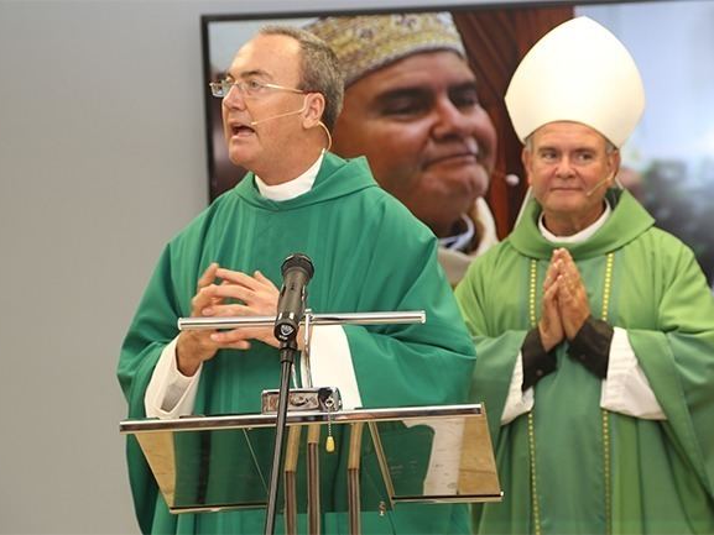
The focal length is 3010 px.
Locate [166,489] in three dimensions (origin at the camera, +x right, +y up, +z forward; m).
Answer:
(-0.39, -0.46, 6.24)

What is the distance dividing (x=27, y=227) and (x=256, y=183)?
343 centimetres

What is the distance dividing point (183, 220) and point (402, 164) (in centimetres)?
94

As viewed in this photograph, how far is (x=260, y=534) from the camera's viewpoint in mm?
8124

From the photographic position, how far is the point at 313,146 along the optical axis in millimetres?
8976

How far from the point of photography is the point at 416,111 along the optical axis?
12025 mm

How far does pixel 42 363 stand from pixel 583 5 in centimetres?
261

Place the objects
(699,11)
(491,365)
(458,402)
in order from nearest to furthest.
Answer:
(458,402), (491,365), (699,11)

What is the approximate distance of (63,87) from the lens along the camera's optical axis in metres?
12.4

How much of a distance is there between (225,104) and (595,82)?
230cm

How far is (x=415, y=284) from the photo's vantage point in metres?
8.36

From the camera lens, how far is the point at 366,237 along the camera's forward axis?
28.3 feet

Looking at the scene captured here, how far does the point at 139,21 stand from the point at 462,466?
663cm

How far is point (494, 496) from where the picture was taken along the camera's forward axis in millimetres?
6134

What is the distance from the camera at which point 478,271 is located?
1072 centimetres

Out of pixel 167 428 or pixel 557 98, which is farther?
pixel 557 98

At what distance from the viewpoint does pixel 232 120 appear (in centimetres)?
876

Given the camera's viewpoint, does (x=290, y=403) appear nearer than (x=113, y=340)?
Yes

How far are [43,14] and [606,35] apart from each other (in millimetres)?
2687

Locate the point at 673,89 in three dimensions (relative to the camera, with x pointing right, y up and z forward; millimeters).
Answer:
(1237, 696, 11771)

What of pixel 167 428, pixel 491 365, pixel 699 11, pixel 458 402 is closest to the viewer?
pixel 167 428

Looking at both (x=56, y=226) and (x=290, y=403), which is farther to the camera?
(x=56, y=226)

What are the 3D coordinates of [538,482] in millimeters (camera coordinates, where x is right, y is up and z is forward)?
(611, -723, 10120)
